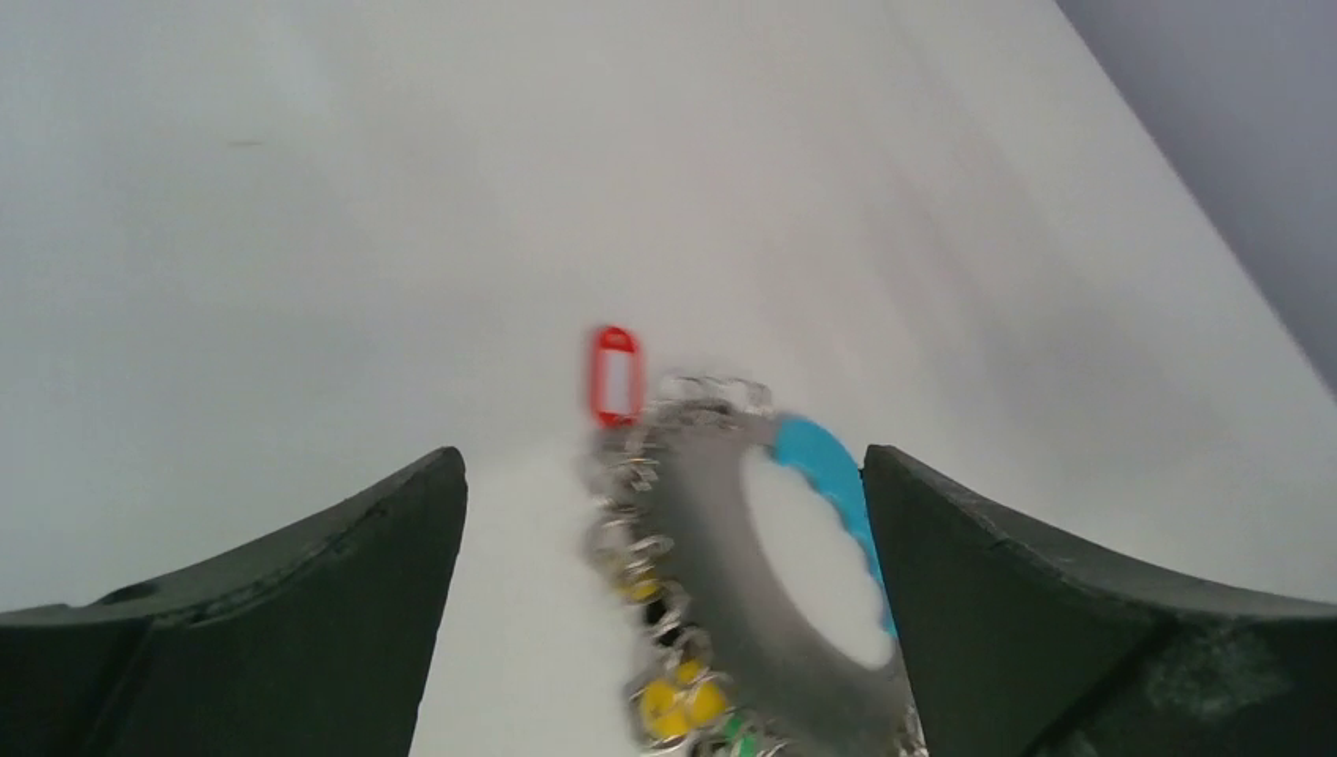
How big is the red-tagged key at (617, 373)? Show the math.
Physical size ≈ 4.5 cm
Edges: (617, 327), (617, 425)
Size in the image = 425 - 327 = 98 px
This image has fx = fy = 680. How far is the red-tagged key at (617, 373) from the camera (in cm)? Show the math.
Depth = focal length * physical size / size in the image = 680 * 4.5 / 98 = 31.2 cm
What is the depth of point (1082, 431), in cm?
40.0
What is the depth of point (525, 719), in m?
0.240
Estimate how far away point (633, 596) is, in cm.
26.8
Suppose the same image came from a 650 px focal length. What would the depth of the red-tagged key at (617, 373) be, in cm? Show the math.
Depth = focal length * physical size / size in the image = 650 * 4.5 / 98 = 29.8 cm
